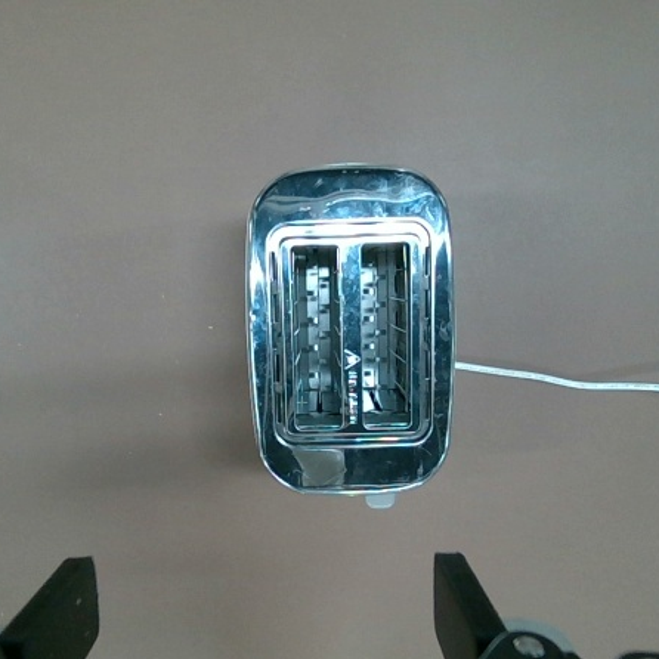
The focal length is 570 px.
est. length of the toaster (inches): 9.7
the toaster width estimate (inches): 6.1
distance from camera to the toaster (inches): 17.0
